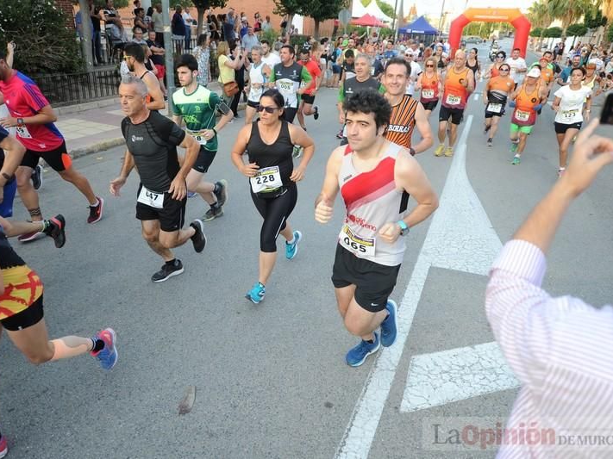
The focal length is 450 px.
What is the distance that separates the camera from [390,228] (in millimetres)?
2537

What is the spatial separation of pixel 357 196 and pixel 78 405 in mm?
2160

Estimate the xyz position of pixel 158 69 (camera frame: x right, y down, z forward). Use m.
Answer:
(-4.34, -4.70, 12.92)

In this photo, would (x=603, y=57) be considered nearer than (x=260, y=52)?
No

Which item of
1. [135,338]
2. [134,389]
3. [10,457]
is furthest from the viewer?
[135,338]

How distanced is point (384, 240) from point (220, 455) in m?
1.50

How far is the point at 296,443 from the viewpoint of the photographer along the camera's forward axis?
2.52m

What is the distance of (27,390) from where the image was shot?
2.83 metres

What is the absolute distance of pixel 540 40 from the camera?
77430 millimetres

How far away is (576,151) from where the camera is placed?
106 centimetres

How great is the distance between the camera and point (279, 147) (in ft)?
12.8

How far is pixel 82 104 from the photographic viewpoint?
11029 mm

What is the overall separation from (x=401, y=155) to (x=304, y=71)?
683cm

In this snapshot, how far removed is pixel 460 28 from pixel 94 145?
23084 millimetres

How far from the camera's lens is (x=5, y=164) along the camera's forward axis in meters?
3.49

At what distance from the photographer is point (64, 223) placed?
14.3 ft

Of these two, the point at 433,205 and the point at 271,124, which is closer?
the point at 433,205

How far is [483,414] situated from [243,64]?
41.0 feet

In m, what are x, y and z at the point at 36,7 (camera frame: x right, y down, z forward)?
(-6.49, -5.35, 10.53)

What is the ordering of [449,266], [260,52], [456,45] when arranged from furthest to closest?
1. [456,45]
2. [260,52]
3. [449,266]

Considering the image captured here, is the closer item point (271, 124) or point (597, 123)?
point (597, 123)

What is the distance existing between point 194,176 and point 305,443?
140 inches

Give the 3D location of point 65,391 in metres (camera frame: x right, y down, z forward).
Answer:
(-1.56, 1.05, 2.84)
